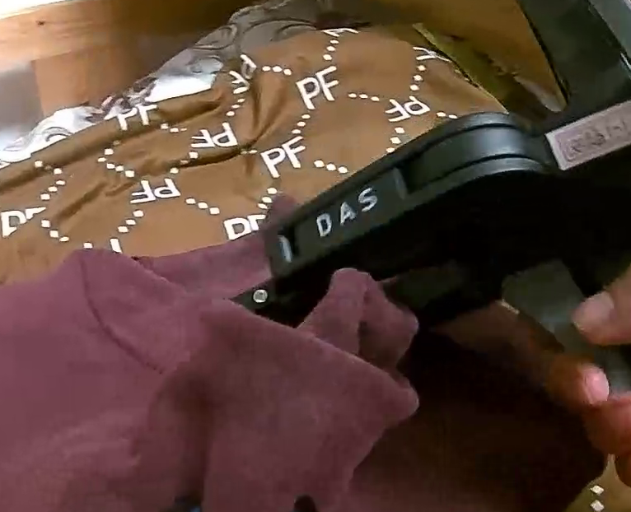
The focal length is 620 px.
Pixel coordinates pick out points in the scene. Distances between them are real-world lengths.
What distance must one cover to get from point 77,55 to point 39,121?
0.252ft

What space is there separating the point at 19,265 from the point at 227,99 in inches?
8.64

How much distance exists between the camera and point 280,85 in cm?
47.0

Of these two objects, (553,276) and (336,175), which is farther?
(336,175)

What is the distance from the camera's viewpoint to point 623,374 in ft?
0.55

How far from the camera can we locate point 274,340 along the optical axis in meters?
0.14

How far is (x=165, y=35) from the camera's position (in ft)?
2.04

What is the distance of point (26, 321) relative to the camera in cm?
27.2

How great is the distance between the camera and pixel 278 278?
0.608 feet

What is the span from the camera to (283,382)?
14.2 centimetres

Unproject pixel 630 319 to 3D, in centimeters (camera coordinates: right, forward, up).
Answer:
(8.8, 15.4, -1.4)

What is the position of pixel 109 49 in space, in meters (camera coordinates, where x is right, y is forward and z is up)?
(-0.204, 0.582, 0.220)

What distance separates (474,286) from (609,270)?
4.6 cm

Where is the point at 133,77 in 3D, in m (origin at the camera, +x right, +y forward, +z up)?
(-0.186, 0.612, 0.195)

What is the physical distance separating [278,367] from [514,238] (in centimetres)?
8.6

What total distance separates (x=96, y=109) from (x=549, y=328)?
1.649 feet

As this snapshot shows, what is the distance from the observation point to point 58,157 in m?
0.43

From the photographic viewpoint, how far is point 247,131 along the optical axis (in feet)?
1.51

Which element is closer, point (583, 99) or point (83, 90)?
point (583, 99)

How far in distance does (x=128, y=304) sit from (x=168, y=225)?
12.7 cm

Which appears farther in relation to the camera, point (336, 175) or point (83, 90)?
point (83, 90)

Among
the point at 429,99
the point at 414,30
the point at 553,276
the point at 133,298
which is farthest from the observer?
the point at 414,30

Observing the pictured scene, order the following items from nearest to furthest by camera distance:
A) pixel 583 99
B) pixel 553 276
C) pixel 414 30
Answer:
pixel 583 99
pixel 553 276
pixel 414 30
